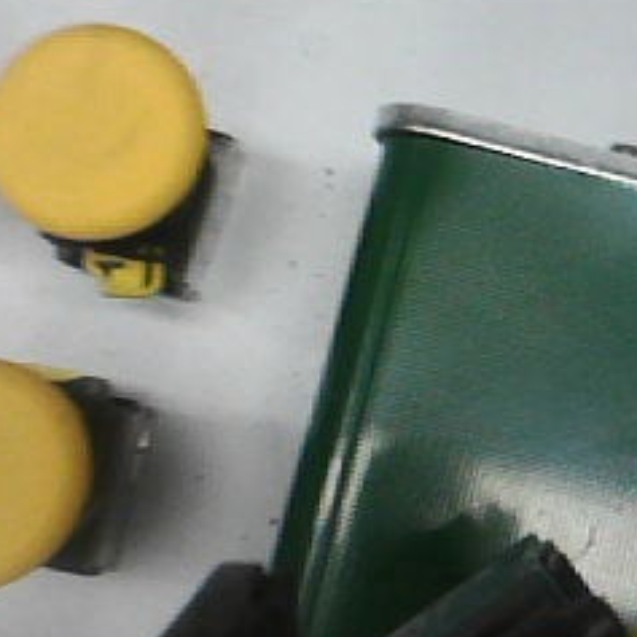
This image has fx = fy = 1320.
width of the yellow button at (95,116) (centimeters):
3.8
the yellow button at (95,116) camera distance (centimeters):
22.9
